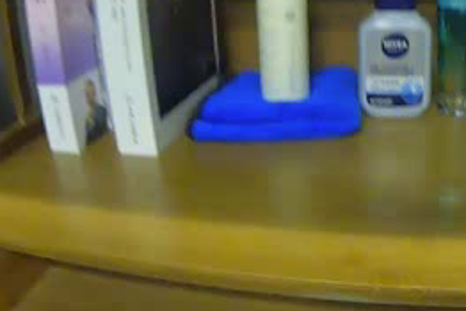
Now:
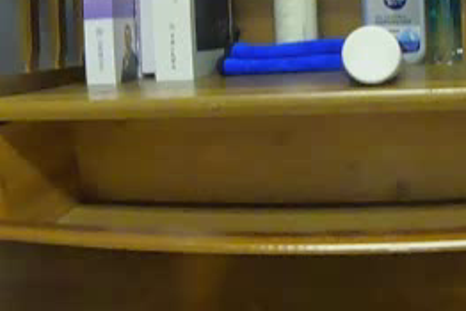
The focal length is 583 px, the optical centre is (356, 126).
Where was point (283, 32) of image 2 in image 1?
[268, 76]
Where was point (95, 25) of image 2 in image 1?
[48, 90]
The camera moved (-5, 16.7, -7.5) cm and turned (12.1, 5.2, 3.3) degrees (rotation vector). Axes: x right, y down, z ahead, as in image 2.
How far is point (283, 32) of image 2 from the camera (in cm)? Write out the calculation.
In image 1: (268, 76)
Lens distortion: too large to triangulate
Estimated depth: about 56.1 cm
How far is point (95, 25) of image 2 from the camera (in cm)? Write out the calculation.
In image 1: (48, 90)
Lens distortion: too large to triangulate
Estimated depth: about 45.4 cm
